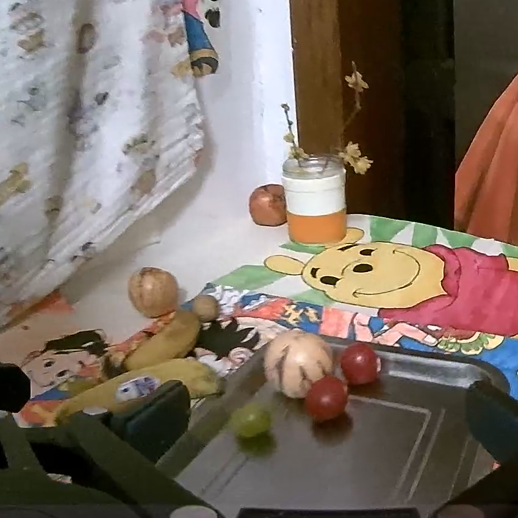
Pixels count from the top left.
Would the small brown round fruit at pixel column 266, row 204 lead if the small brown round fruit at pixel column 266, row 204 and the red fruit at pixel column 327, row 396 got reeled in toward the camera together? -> no
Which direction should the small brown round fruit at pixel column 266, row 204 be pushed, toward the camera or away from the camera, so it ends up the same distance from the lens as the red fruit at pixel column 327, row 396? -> toward the camera
